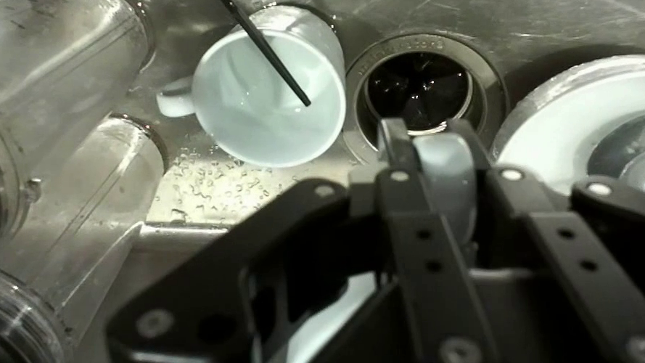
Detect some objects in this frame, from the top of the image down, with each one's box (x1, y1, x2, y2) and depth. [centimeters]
- white mug: [157, 6, 345, 168]; 31.2 cm
- metal sink drain: [343, 33, 508, 162]; 37.9 cm

